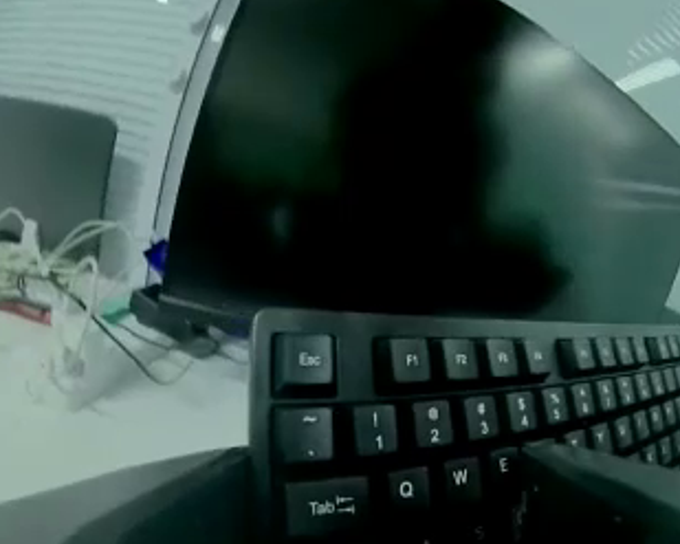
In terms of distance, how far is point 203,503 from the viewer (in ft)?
0.225

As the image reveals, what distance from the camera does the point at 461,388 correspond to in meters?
0.098

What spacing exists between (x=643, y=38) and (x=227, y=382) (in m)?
0.831

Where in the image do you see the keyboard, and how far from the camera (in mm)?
(487, 406), 94 mm

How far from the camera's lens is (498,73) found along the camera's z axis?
252 millimetres

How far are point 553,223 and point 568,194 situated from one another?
0.115ft

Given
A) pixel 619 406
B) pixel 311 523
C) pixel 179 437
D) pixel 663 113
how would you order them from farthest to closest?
pixel 663 113 > pixel 179 437 > pixel 619 406 > pixel 311 523

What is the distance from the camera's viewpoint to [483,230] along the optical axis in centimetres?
28.8

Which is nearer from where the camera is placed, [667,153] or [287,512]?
[287,512]

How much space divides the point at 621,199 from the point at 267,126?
1.239 feet

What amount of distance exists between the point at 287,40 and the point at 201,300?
22.0cm

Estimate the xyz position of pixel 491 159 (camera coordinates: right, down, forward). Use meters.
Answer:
(0.134, -0.104, 0.271)

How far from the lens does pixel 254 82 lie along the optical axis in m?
0.241

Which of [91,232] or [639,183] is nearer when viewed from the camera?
[639,183]

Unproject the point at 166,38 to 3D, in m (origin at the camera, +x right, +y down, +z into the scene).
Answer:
(-0.284, -0.364, 0.451)

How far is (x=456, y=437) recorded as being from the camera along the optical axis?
0.092 m

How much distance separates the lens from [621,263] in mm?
314

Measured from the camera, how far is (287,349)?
0.097 m
